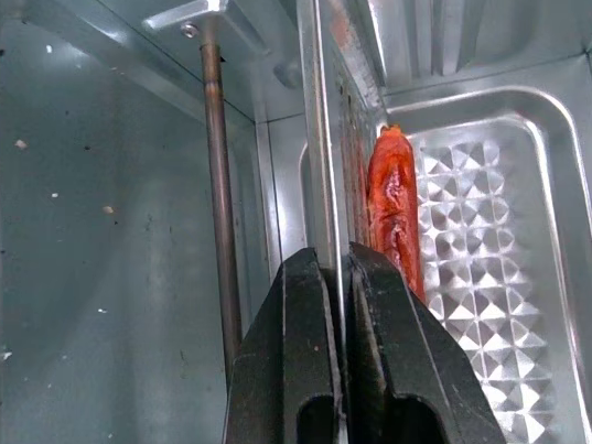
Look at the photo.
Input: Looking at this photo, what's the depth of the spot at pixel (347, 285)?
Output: 7.8 centimeters
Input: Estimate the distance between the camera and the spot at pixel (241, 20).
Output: 17.3 centimeters
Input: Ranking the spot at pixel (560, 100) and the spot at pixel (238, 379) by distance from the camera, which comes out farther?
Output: The spot at pixel (560, 100)
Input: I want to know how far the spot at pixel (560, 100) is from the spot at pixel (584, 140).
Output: 2.4 centimeters
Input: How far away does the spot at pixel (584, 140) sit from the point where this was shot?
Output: 22.1 centimeters
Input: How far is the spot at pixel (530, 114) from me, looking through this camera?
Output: 23.7 centimeters
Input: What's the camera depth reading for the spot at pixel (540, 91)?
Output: 23.0 centimeters
